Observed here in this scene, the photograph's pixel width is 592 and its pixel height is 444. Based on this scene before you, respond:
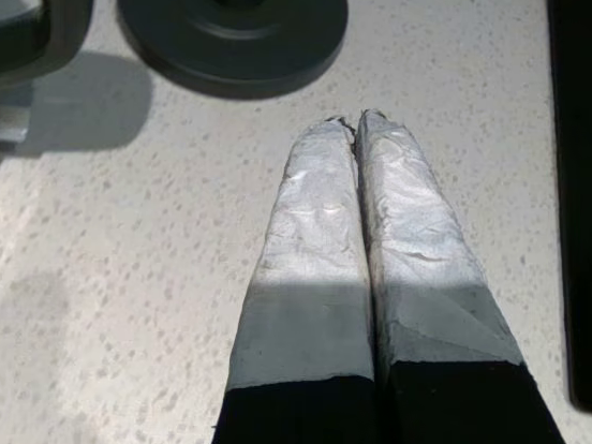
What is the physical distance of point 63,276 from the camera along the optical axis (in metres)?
0.326

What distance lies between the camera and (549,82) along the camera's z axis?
1.485 feet

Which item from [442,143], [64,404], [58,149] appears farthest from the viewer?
[442,143]

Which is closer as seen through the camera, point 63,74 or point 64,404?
point 64,404

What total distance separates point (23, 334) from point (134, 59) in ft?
0.548

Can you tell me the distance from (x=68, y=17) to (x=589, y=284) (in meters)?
0.300

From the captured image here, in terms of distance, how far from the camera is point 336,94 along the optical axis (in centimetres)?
41.1

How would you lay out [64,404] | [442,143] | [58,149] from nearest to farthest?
1. [64,404]
2. [58,149]
3. [442,143]

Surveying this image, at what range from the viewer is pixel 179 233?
350 millimetres

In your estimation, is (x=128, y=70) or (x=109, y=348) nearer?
(x=109, y=348)

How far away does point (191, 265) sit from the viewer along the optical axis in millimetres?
343

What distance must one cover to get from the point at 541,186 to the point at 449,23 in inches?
5.06

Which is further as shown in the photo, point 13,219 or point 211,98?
point 211,98

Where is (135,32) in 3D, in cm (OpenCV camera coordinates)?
(-9.1, -10.7, 38.4)

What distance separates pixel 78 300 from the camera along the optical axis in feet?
1.060

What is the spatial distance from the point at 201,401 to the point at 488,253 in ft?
0.573

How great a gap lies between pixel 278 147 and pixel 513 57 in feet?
0.601

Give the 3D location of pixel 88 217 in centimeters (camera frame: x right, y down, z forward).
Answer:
(-10.3, -0.3, 34.2)

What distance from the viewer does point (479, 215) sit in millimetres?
394

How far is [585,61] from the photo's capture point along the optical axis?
464 millimetres

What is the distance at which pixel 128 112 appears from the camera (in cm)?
37.5

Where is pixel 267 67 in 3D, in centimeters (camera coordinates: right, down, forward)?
(-1.7, -8.8, 38.9)
